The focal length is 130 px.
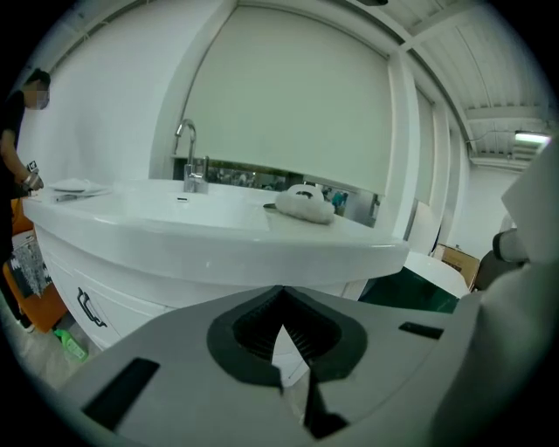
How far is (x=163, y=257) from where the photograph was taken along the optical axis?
0.10 m

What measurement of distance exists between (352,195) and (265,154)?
1.10 metres

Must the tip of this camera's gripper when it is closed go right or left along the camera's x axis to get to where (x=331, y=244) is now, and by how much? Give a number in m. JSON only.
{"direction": "right", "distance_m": 0.040}

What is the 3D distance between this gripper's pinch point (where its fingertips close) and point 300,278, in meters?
0.02

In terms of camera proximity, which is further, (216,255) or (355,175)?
(355,175)

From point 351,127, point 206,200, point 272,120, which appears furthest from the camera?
point 351,127

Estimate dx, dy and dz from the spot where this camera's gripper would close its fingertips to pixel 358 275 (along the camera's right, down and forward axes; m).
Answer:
(0.084, 0.011, 0.028)

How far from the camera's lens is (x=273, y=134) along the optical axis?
0.67 metres

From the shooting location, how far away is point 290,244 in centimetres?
11.5

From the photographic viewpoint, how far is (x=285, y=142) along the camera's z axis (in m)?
0.70

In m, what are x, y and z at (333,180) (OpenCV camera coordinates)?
(0.341, -0.275, 0.816)

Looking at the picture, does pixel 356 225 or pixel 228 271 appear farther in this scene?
pixel 356 225

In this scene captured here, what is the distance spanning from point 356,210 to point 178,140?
162.4cm

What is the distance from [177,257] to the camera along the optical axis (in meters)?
0.10

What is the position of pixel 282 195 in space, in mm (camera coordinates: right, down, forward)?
(3, -77, 375)

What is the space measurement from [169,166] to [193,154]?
349 millimetres

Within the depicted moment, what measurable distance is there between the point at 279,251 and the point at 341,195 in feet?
4.87

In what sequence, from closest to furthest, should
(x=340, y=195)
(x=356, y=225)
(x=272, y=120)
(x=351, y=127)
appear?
(x=356, y=225) → (x=272, y=120) → (x=351, y=127) → (x=340, y=195)

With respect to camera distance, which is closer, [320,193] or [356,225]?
[356,225]

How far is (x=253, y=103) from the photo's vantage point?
1.948ft

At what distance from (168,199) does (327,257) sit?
1.727 feet

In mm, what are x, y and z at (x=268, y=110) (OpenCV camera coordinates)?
(-74, -640, 622)

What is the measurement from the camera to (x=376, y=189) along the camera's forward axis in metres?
0.91

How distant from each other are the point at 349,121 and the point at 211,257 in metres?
1.09

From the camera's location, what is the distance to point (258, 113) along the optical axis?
61.8 cm

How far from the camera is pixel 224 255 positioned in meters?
0.11
